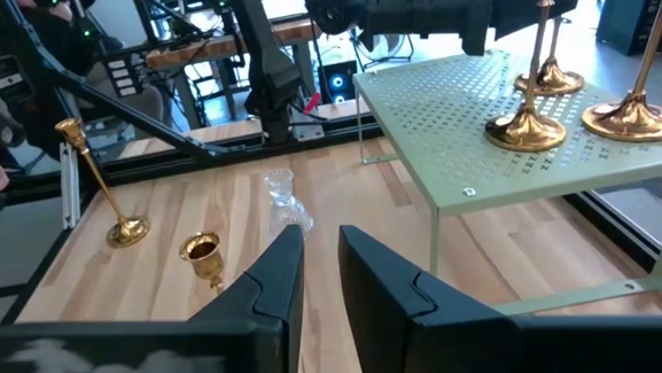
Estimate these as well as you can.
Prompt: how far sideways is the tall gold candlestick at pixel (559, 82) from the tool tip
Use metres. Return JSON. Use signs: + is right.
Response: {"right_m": 0.274}

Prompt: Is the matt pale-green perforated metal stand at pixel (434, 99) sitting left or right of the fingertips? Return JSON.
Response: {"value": "right"}

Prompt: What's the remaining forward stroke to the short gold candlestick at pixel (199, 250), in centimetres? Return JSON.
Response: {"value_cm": 16.2}

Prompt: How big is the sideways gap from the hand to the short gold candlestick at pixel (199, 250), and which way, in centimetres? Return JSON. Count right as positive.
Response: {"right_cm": -8.5}

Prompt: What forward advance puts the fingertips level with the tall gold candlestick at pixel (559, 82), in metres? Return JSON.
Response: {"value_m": 0.312}

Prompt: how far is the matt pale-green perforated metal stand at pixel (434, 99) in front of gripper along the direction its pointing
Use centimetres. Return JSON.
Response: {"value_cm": 35.5}

